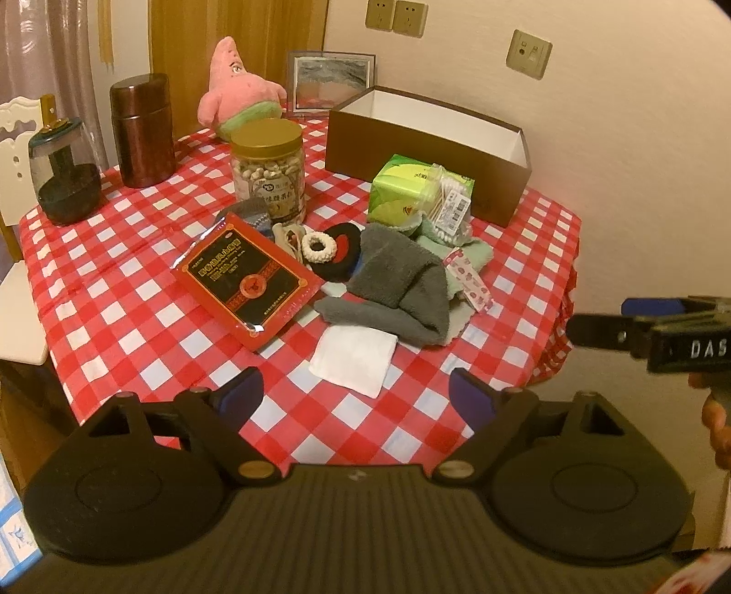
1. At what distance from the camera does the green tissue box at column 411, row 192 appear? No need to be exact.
426 millimetres
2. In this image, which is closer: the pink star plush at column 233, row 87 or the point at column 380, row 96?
the pink star plush at column 233, row 87
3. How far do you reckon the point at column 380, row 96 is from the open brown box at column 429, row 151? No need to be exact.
286 millimetres
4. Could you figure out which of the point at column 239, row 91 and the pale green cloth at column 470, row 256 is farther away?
the point at column 239, row 91
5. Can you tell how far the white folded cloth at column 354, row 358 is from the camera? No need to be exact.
330 millimetres
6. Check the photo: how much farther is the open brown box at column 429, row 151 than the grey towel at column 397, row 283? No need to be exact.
143 millimetres
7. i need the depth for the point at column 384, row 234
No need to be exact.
372 millimetres
